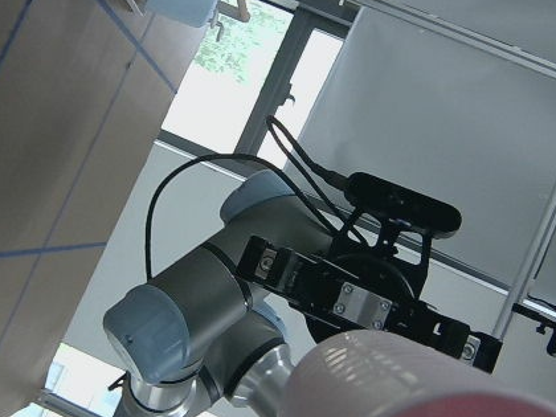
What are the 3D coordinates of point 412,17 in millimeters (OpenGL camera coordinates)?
(321, 456, -1467)

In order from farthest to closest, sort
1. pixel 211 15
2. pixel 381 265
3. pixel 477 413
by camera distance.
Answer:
pixel 211 15 → pixel 381 265 → pixel 477 413

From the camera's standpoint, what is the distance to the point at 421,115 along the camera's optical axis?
107.38 inches

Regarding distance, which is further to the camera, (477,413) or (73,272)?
(73,272)

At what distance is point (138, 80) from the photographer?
3.767 ft

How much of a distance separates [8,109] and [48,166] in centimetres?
19.7

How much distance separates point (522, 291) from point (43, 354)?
3.483 feet

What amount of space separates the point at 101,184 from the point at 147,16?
0.348 m

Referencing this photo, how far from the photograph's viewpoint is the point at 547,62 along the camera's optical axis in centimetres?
144.2

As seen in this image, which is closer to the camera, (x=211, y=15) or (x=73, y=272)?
(x=211, y=15)

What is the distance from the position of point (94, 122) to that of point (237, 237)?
21.78 inches

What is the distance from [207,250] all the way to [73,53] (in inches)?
16.76

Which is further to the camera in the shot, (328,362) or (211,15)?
(211,15)

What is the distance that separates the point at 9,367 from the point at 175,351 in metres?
0.763

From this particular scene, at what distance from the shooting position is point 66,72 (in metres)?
0.839

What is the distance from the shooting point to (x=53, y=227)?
1.048 m

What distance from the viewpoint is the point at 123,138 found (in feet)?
3.970

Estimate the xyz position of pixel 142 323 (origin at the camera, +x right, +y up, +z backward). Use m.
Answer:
(-0.112, -0.095, -0.511)

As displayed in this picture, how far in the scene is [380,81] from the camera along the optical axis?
2743 mm

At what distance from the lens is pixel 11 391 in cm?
121.0

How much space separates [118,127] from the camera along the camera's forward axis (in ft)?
3.790

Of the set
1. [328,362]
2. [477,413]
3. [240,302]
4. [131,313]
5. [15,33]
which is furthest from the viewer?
[15,33]

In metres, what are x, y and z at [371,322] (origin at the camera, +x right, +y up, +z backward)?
(0.052, -0.064, -0.354)
